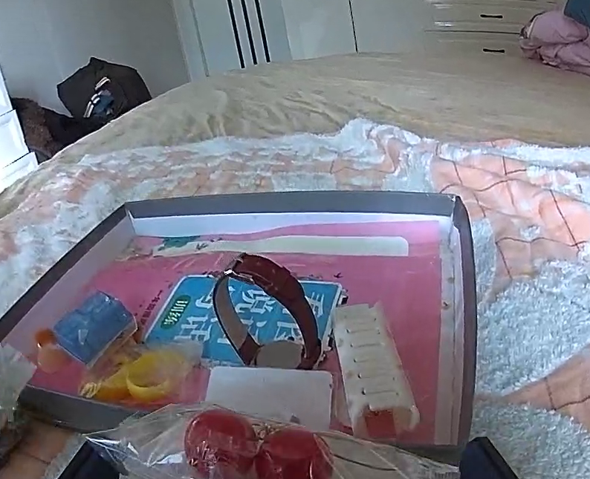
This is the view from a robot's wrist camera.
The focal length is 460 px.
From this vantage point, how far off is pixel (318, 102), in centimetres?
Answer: I'd say 87.2 cm.
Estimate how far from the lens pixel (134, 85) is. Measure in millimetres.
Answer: About 2238 mm.
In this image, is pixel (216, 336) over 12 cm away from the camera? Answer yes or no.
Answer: Yes.
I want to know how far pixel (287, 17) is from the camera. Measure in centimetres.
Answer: It's roughly 251.5 cm from the lens.
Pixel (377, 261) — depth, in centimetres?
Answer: Depth: 33.3 cm.
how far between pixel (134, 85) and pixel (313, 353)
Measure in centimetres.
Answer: Around 235.7 cm, point to point.
